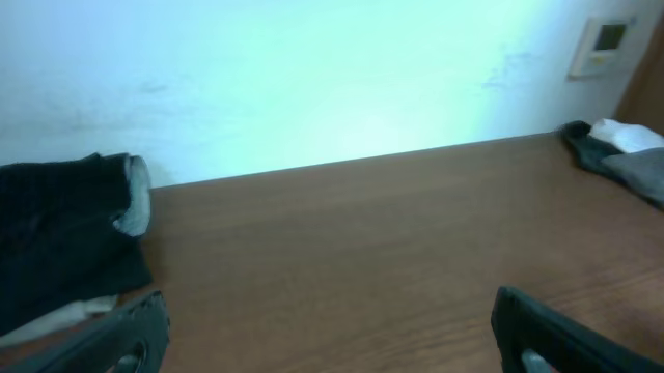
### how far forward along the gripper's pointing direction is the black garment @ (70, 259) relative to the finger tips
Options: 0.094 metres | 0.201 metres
0.201 metres

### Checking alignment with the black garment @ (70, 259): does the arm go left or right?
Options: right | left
left

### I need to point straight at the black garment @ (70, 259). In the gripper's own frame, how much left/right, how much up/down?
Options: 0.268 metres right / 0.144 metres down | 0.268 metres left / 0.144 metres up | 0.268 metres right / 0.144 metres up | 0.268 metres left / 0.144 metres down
0.268 metres left / 0.144 metres down

